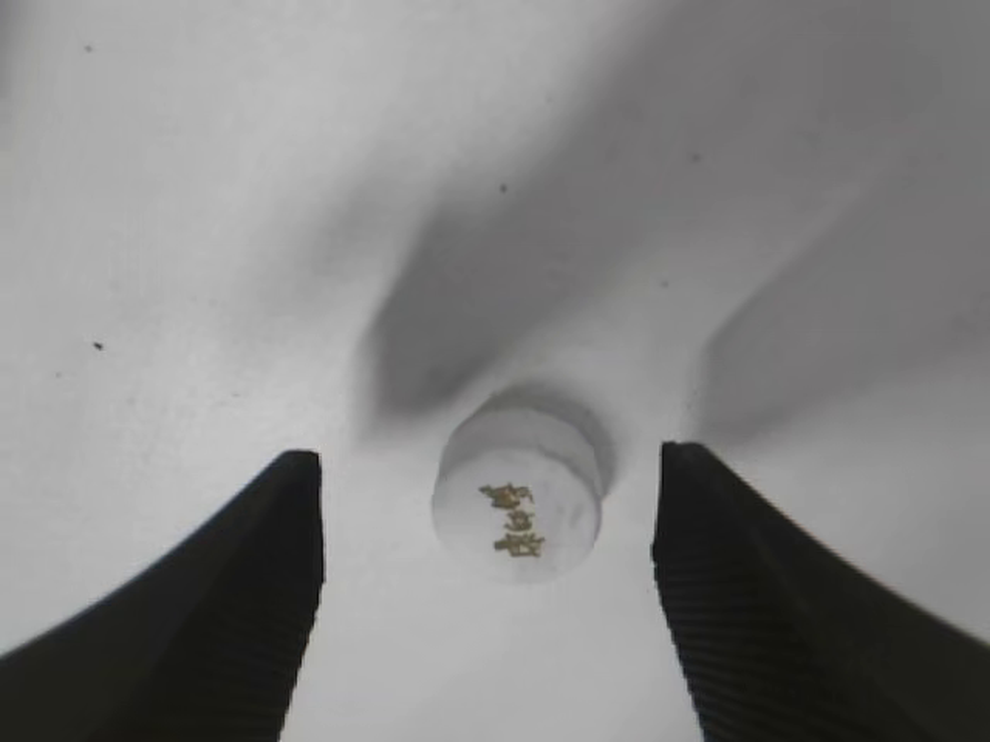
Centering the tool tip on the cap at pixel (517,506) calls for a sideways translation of 0.4 cm to the right.
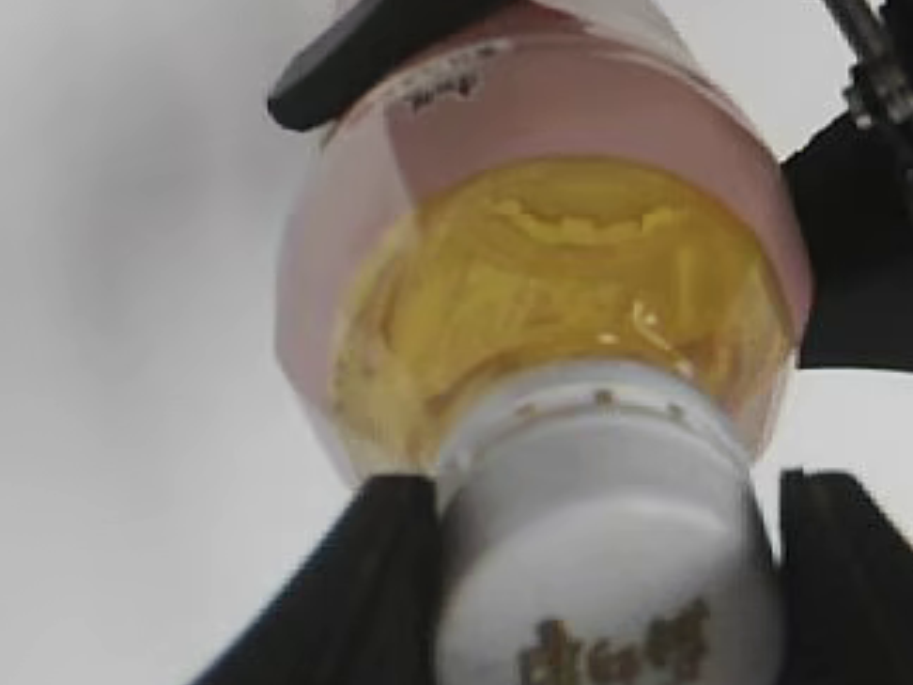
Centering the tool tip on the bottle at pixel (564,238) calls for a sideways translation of 0.4 cm to the left.
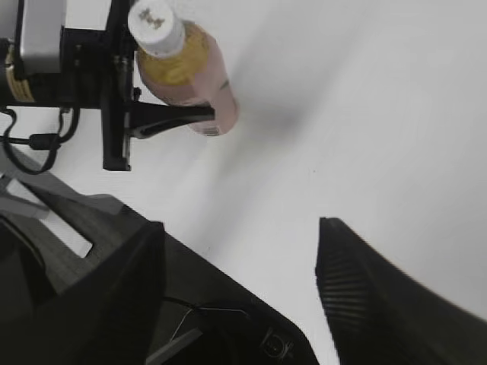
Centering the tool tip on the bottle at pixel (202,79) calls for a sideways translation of 2.7 cm to the left.
